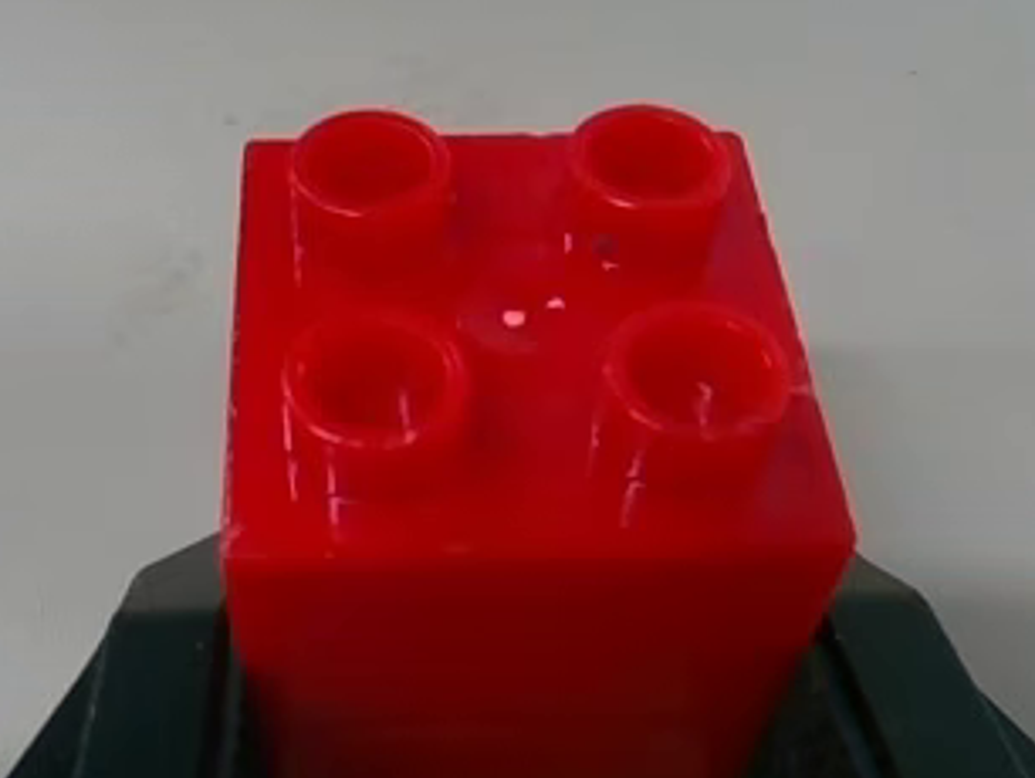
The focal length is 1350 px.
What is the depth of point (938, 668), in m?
0.069
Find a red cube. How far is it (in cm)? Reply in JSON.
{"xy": [536, 509], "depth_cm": 6.6}
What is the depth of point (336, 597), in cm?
6.7
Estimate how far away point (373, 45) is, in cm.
13.6
